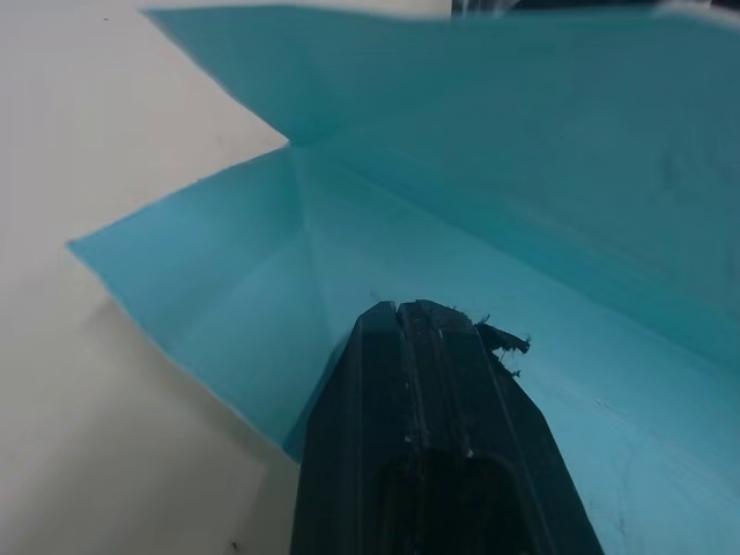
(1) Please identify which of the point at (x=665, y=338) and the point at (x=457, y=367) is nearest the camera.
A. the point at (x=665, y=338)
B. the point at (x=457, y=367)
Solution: B
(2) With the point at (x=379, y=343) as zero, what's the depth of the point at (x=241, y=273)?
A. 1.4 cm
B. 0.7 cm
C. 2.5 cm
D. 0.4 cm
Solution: C
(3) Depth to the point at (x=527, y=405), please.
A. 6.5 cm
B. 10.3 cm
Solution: A
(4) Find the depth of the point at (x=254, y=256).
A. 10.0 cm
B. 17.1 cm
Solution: A
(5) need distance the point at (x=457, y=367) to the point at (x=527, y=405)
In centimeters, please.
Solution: 1.2 cm
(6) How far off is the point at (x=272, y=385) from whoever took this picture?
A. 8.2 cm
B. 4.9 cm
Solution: A
